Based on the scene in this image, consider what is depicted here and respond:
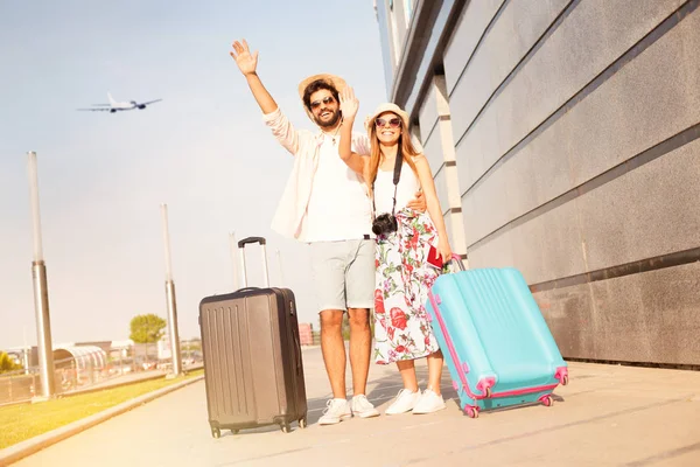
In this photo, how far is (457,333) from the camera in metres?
4.54

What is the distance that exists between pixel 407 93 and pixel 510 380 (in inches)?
536

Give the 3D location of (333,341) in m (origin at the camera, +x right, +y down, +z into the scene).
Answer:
(-0.11, 0.72, 5.23)

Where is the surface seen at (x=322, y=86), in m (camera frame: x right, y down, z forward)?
(-0.19, -0.99, 5.31)

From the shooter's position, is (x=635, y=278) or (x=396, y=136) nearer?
(x=396, y=136)

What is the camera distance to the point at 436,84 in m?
14.5

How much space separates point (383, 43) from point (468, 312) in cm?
1672

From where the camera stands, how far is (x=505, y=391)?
4.38m

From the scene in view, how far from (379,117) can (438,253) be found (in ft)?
3.30

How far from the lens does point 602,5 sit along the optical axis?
6.26m

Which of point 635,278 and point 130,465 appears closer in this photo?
point 130,465

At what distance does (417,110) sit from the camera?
17.0 meters

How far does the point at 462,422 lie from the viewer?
438 cm

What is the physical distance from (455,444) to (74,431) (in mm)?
4486

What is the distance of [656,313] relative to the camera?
5977mm

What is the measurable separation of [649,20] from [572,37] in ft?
5.16

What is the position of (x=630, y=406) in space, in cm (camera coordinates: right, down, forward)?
(147, 91, 410)

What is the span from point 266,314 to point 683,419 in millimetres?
2507

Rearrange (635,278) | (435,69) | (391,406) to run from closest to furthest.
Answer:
(391,406) → (635,278) → (435,69)

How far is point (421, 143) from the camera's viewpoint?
691 inches

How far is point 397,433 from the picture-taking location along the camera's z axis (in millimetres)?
4215

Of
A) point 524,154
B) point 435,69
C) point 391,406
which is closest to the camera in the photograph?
point 391,406

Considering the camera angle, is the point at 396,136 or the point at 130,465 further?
the point at 396,136
